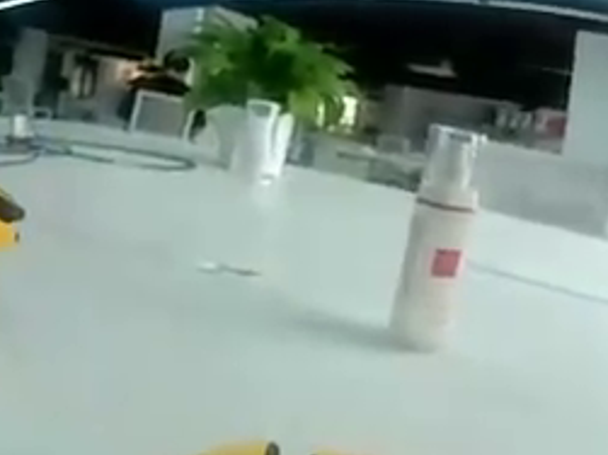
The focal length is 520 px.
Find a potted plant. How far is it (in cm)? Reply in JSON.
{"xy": [272, 68], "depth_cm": 91.3}
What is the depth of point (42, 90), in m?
4.683
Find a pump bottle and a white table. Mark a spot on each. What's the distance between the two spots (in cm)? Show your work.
Pump bottle: pixel (434, 243), depth ~ 27.1 cm
White table: pixel (42, 432), depth ~ 14.3 cm
Offset across the image ~ 16.6 cm
Depth offset = 27.1 - 14.3 = 12.8 cm
Straight-line distance = sqrt(offset across the image**2 + depth offset**2) = sqrt(16.6**2 + 12.8**2) = 21.0 cm
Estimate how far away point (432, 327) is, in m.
0.276
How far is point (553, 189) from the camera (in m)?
1.113
